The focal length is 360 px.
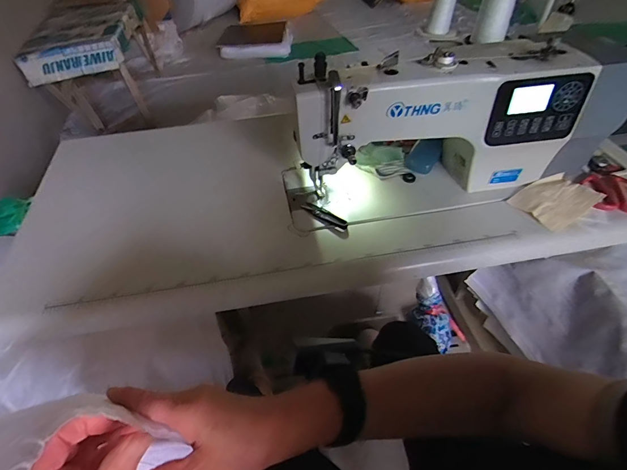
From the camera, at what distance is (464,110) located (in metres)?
0.568

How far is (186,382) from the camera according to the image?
888mm

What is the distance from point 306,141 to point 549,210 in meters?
0.438

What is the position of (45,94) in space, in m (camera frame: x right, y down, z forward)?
(-1.540, -0.806, 2.009)

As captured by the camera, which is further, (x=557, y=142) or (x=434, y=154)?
(x=434, y=154)

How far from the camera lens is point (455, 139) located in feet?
2.043

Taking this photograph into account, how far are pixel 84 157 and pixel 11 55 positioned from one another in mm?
1767

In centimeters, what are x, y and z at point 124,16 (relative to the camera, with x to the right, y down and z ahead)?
(-118.1, -135.9, 220.9)

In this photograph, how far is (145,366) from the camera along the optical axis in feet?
2.806

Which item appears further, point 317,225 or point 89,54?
point 89,54

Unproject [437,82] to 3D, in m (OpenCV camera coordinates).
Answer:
(0.183, -0.227, 0.552)

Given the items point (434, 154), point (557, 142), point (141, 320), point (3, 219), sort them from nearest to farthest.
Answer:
point (141, 320)
point (557, 142)
point (434, 154)
point (3, 219)

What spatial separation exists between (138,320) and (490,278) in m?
0.909

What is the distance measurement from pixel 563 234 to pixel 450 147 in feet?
0.780

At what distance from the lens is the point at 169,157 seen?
735 mm

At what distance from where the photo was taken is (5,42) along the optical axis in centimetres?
184.7

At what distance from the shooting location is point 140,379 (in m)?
0.847

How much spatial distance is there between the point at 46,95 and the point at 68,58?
0.302 meters

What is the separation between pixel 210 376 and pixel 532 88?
0.899 meters

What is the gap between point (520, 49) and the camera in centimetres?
59.2

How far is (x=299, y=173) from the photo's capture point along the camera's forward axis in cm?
75.3

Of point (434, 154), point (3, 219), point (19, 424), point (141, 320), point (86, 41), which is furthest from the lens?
point (86, 41)

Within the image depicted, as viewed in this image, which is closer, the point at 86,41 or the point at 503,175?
the point at 503,175
